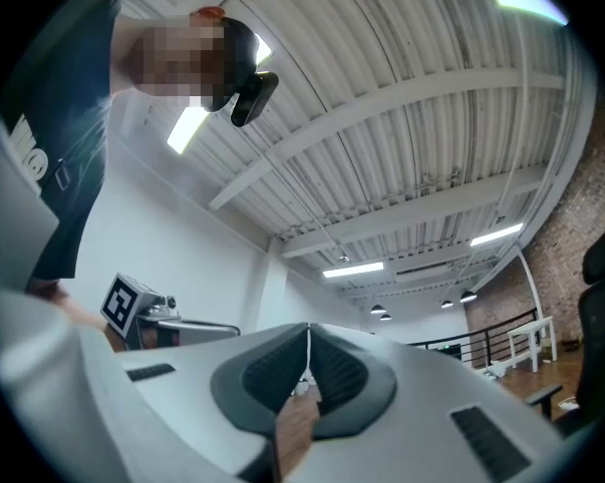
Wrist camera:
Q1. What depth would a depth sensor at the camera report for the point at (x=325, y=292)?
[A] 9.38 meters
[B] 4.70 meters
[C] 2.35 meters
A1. [B]

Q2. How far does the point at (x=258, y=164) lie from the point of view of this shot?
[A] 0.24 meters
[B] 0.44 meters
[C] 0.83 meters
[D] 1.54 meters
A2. [D]

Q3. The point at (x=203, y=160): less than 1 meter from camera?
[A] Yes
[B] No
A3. [B]

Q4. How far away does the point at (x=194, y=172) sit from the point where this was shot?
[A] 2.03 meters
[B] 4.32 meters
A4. [A]

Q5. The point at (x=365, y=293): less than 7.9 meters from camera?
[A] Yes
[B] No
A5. [A]

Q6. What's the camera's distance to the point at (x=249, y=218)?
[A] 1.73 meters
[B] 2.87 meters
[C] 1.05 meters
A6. [B]

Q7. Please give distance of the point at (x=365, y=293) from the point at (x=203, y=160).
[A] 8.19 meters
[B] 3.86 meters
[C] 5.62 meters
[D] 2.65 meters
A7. [C]

